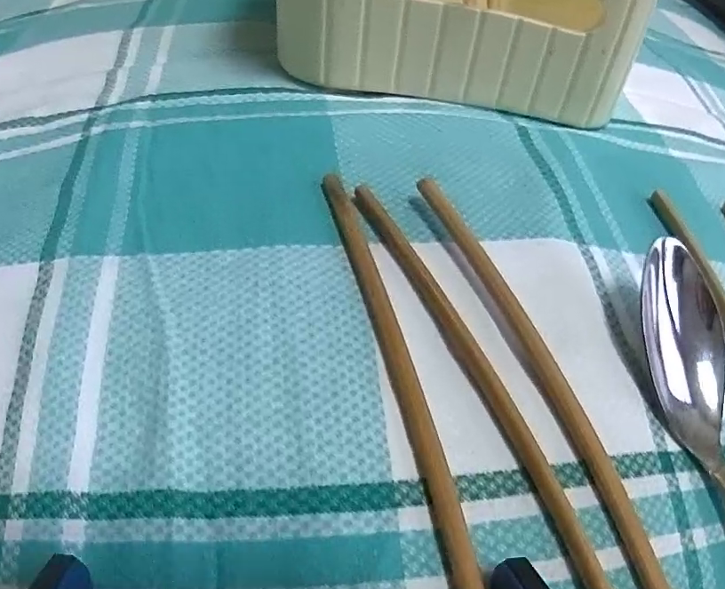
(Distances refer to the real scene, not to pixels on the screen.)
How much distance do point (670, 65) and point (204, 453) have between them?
1.292 feet

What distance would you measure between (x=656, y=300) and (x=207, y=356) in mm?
123

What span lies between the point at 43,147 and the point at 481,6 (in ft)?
0.58

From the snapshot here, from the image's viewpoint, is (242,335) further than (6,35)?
No

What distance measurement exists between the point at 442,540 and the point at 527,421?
38mm

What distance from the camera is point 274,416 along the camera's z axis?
12.5 centimetres

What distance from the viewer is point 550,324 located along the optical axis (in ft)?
0.50

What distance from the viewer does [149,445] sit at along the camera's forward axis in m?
0.12

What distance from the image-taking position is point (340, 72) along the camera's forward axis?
21.6 cm

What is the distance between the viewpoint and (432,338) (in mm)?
145

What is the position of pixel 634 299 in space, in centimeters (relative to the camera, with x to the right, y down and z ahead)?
(9.0, -0.2, 16.6)

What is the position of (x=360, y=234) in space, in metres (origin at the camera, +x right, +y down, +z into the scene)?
(0.000, -0.018, 0.165)

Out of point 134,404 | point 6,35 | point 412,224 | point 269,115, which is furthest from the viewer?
point 6,35

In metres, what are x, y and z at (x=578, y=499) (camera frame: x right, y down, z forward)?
(0.054, 0.047, 0.120)

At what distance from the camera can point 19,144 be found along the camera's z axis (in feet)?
0.62

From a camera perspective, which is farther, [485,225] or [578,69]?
[578,69]

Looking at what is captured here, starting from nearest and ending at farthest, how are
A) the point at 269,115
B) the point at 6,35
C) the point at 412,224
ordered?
the point at 412,224
the point at 269,115
the point at 6,35

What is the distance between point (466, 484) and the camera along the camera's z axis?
12.0 centimetres

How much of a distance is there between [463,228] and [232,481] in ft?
0.33

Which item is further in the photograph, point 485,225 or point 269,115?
point 269,115

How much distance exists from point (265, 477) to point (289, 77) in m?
0.18

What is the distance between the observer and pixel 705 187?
0.23 metres

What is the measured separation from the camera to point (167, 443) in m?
0.12
